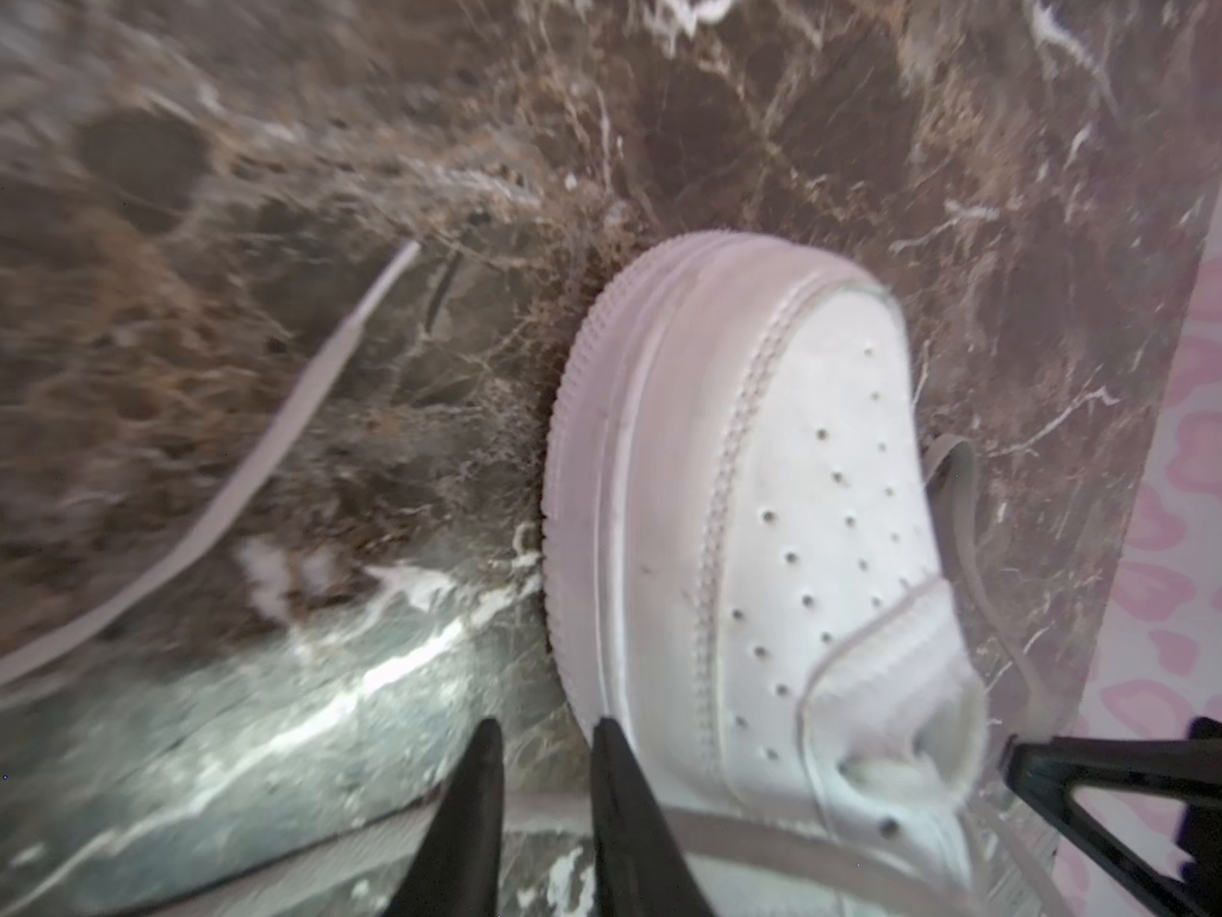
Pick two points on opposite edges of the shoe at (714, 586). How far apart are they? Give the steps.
Real span ≈ 8.3 cm
Edge pixels: (549, 623), (934, 537)
Apparent span = √((934 − 549)² + (623 − 537)²) = 394 px
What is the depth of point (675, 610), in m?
0.098
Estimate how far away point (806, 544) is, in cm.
9.2
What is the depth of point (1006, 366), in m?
0.256
